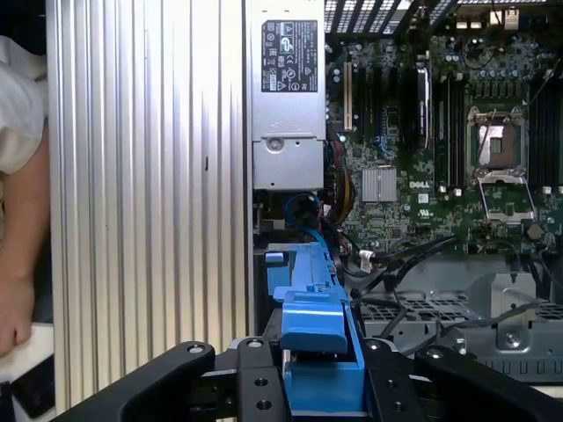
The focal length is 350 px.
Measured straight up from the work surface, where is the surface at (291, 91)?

16.7 cm.

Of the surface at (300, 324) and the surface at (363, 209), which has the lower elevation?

The surface at (363, 209).

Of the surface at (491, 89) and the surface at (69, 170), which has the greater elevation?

The surface at (491, 89).

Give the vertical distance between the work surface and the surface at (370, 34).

3.1 cm.

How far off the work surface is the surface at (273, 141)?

16.5 cm.

